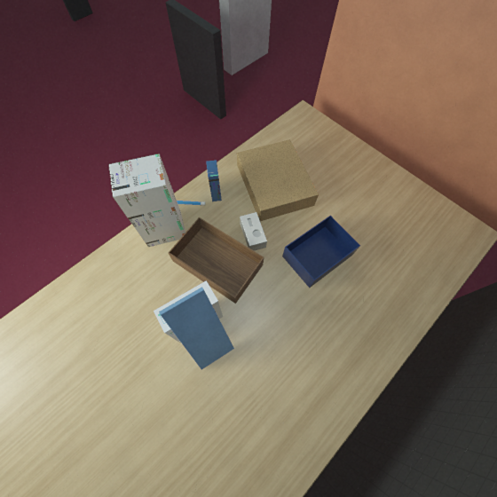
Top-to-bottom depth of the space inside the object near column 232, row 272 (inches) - 1.7 inches
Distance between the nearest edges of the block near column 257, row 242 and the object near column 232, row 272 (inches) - 0.4 inches
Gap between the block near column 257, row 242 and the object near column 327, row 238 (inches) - 1.6 inches
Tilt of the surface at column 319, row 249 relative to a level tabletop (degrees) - 0 deg
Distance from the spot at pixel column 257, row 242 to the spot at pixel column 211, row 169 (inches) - 7.4 inches
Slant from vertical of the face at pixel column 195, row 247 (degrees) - 90 deg
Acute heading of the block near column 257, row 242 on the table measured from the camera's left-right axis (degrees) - 73 deg
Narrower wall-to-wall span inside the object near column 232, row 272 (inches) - 4.0 inches
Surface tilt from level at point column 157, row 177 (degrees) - 0 deg
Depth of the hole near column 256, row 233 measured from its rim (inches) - 0.3 inches
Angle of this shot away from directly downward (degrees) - 25 deg
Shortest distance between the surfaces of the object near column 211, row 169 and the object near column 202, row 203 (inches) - 0.7 inches
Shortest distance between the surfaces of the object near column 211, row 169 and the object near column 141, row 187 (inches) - 3.2 inches
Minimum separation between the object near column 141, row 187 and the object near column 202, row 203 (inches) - 0.8 inches
